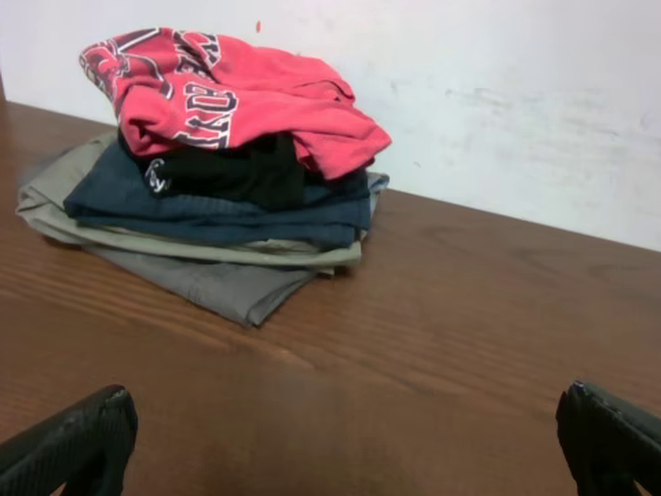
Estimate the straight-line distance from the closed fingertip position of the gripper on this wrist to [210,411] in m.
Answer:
0.207

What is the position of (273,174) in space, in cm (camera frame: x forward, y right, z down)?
(36.1, -4.5, -5.9)

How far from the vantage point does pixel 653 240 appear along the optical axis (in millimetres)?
581

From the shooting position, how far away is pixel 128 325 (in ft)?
1.060

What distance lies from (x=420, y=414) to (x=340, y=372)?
62mm

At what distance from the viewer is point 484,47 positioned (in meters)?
0.500

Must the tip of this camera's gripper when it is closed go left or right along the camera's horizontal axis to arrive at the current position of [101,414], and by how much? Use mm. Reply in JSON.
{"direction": "left", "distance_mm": 46}

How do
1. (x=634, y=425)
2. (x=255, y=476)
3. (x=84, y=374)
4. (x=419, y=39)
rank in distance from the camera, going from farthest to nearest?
(x=419, y=39)
(x=84, y=374)
(x=255, y=476)
(x=634, y=425)

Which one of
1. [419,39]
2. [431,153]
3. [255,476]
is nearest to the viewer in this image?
[255,476]

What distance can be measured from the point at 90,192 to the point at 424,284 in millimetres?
296

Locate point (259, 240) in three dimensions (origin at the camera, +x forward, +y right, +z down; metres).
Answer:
(0.358, -0.056, -0.006)

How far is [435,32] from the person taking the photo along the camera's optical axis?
501 mm

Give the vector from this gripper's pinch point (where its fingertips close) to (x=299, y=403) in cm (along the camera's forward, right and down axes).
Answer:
(19.6, -2.3, 6.7)

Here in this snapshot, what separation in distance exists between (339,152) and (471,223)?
262 mm

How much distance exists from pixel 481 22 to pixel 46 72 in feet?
1.840

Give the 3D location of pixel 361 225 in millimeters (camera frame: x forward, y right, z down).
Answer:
(378, 27, -19)

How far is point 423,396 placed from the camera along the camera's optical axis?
313mm

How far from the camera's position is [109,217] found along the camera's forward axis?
353mm

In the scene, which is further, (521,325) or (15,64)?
(15,64)

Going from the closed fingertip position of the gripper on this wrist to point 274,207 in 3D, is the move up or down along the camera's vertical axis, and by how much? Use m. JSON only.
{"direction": "up", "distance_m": 0.067}

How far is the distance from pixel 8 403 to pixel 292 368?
0.545 ft

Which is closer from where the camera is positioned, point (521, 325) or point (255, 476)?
point (255, 476)

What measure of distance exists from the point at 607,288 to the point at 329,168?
350mm

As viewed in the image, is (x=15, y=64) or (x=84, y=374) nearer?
(x=84, y=374)

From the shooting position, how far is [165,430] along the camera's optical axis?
26.0 cm

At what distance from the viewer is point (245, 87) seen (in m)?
0.400

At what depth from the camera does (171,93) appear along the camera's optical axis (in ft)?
1.165
